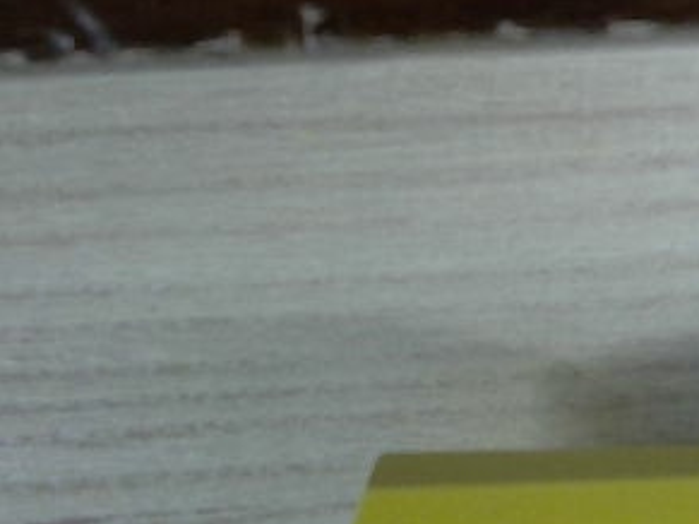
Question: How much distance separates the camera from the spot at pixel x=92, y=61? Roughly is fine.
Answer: 11 centimeters.

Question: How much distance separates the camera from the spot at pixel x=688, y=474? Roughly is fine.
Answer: 14 centimeters.

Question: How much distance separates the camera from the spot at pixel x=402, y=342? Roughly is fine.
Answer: 19 centimeters.

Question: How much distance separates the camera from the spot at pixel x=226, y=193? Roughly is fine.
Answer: 19 centimeters.

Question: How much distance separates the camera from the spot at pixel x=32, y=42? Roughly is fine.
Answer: 10 centimeters.

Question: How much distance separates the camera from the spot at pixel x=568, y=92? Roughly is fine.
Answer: 19 centimeters.

